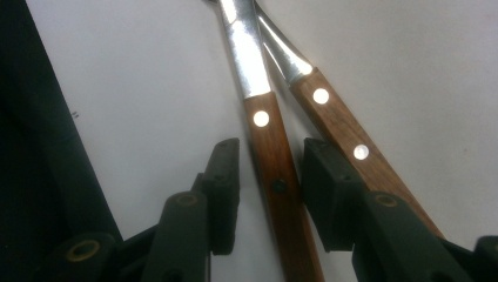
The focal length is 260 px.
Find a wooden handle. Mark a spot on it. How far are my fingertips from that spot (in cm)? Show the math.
Where the fingertips would meet: pixel (268, 155), depth ≈ 11.2 cm
Wooden handle: pixel (300, 261), depth ≈ 10.0 cm
Ahead = object depth - fingertip depth = 10.0 - 11.2 = -1.2 cm
Right of the fingertips ≈ 1.1 cm
Down from the fingertips ≈ 4.1 cm
Straight-line distance = sqrt(ahead^2 + right^2 + down^2) = sqrt((-1.2)^2 + 1.1^2 + 4.1^2) = 4.4 cm
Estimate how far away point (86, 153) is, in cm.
11.4
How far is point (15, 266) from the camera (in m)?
0.120
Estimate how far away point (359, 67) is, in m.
0.112
